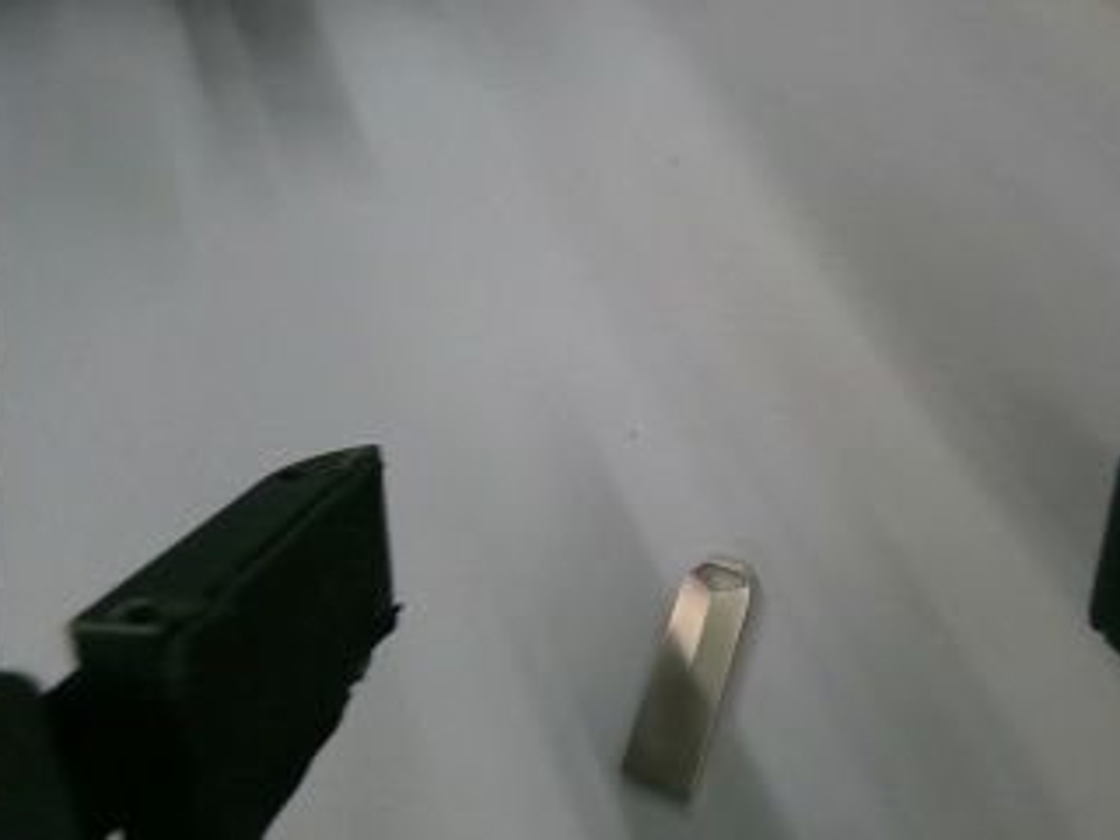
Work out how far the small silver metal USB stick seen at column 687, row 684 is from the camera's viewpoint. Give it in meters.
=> 0.126 meters
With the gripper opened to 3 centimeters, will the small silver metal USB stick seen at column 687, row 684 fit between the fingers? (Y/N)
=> Y
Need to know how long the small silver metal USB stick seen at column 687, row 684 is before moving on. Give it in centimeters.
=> 3.9 centimeters
